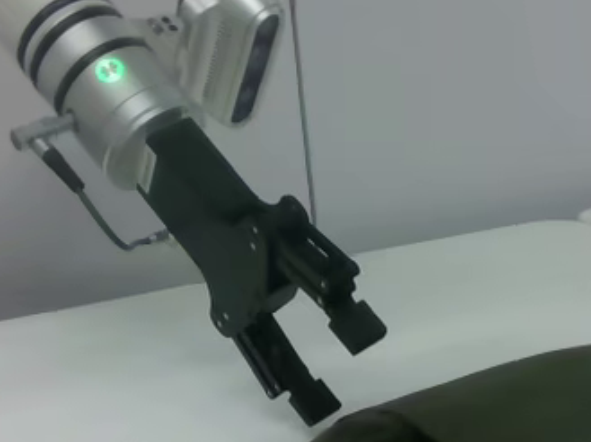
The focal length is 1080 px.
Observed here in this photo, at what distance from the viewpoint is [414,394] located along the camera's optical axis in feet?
1.745

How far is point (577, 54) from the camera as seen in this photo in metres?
0.953

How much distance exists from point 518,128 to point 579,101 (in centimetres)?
6.1

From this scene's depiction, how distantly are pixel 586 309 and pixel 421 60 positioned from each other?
31.3cm

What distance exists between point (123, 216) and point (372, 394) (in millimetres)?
352

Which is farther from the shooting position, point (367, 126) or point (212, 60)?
point (367, 126)

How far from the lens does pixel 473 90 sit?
93.2cm

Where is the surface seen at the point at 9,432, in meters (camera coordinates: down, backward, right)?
(0.111, -0.569, -0.150)

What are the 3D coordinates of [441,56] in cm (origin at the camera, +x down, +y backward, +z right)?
(-13.6, -91.7, 12.1)

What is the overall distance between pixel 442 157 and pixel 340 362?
0.352m

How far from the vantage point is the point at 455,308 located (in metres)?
0.707

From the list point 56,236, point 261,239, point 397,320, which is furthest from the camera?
point 56,236

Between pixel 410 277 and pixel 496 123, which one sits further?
pixel 496 123

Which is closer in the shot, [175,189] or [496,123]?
[175,189]

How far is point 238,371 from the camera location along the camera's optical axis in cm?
62.7

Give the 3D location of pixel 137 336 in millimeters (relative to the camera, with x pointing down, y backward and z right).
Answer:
(76, -712, -104)

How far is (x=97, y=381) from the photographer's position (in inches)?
24.89

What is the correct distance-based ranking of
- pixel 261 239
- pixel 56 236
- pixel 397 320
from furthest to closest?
pixel 56 236 > pixel 397 320 > pixel 261 239

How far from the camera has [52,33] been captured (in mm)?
557

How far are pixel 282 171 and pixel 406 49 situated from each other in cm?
14.3

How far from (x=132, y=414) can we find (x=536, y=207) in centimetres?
51.0

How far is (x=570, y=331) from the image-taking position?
0.641 m

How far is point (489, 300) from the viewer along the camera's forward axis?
71.2cm
